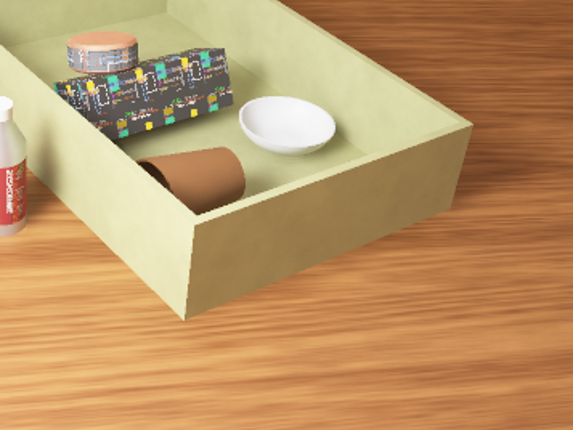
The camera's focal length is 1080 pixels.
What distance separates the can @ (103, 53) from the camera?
roughly 1.27m
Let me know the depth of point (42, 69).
roughly 1.46m
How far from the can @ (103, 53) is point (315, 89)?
roughly 0.30m
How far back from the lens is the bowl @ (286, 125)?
roughly 1.41m
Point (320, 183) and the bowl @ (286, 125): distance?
roughly 0.31m
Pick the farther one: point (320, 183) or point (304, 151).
point (304, 151)
